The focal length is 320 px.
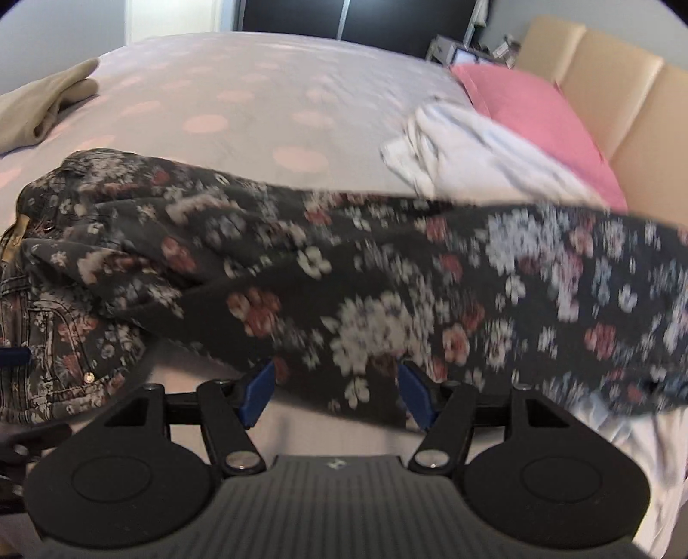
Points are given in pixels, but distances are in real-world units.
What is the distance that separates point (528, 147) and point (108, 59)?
125.2cm

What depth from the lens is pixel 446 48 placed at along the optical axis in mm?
1400

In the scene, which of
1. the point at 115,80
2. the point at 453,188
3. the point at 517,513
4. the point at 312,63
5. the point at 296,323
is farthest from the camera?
the point at 312,63

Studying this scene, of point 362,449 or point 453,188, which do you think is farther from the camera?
point 453,188

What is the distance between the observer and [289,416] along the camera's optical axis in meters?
0.20

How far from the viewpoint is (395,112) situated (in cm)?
60.5

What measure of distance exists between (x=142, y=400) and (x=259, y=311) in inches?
4.41

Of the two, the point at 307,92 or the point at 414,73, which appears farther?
the point at 414,73

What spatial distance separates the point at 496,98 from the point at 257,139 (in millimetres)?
705

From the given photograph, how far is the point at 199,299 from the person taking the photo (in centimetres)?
17.9

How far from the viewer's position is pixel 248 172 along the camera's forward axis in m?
0.36

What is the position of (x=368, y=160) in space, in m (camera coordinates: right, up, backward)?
(0.042, 0.186, -0.436)

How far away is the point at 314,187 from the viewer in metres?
0.36

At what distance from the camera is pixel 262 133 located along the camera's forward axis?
1.430 feet

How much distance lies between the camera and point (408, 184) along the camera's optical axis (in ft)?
1.33

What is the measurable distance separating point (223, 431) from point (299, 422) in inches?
5.87

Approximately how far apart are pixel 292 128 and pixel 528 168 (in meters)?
0.35

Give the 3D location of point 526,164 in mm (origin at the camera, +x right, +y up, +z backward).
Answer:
(230, 156, -327)

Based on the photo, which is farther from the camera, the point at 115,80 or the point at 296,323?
the point at 115,80

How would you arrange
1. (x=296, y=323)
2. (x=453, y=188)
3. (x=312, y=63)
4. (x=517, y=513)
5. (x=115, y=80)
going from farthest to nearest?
(x=312, y=63) → (x=115, y=80) → (x=453, y=188) → (x=296, y=323) → (x=517, y=513)

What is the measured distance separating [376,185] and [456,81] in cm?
104.3

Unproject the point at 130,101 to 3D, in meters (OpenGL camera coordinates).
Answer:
(-0.403, 0.366, -0.447)

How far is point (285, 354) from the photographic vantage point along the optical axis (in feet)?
0.62
